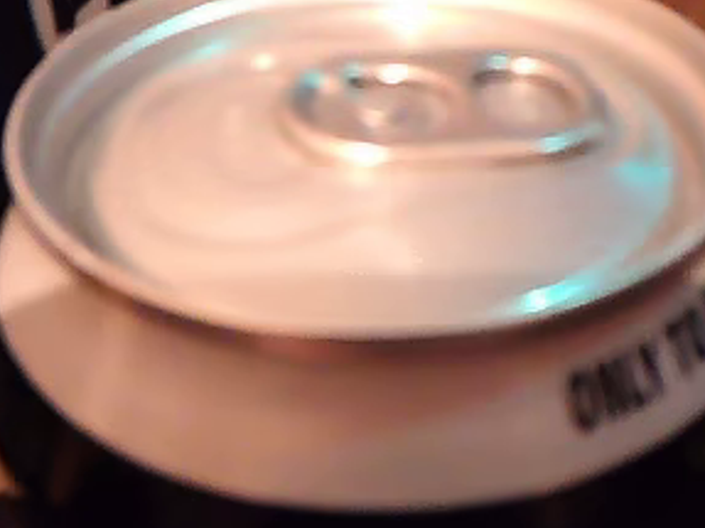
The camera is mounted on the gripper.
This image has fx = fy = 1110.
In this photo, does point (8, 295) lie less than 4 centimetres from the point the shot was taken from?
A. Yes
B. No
B

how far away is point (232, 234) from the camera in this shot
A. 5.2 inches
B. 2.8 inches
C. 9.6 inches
B

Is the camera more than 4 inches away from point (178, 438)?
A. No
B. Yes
A

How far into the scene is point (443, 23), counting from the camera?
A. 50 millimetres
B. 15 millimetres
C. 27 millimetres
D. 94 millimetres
D

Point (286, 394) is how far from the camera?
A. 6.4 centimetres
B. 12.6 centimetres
A

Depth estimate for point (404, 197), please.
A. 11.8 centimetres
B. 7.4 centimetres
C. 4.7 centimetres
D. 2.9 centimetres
B

